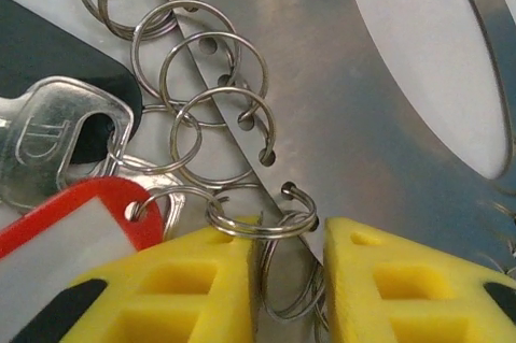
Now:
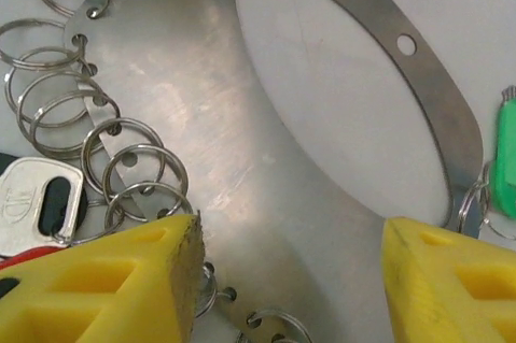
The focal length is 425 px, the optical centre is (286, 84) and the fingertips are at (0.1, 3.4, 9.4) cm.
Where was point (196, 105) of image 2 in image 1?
out of view
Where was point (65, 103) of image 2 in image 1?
out of view
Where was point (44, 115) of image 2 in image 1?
out of view
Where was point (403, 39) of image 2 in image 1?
out of view
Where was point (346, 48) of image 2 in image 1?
out of view
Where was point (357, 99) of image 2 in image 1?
[435, 27]
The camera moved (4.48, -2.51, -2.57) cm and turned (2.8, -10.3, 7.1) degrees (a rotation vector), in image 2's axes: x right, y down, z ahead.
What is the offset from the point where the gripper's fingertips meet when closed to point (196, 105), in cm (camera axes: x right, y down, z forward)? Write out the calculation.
Match in image 1: out of view, so can't triangulate
Depth ≈ 13.4 cm
Right of the camera = (x − centre x) × depth ÷ focal length = (196 − 286) × 13.4 ÷ 425 = -2.8 cm
Down from the camera = (y − centre y) × depth ÷ focal length = (105 − 84) × 13.4 ÷ 425 = 0.7 cm
From the fingertips = (right, down, depth) − fingertips = (-2.8, 0.7, 13.4) − (0.1, 3.4, 9.4) = (-2.9, -2.7, 4.0) cm
Would closing now pinch that exact spot? no
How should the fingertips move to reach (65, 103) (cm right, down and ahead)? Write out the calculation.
Match in image 1: out of view, so can't triangulate
Depth ≈ 12.2 cm
Right of the camera = (x − centre x) × depth ÷ focal length = (65 − 286) × 12.2 ÷ 425 = -6.3 cm
Down from the camera = (y − centre y) × depth ÷ focal length = (103 − 84) × 12.2 ÷ 425 = 0.5 cm
From the fingertips = (right, down, depth) − fingertips = (-6.3, 0.5, 12.2) − (0.1, 3.4, 9.4) = (-6.4, -2.9, 2.8) cm
Would closing now pinch that exact spot? no
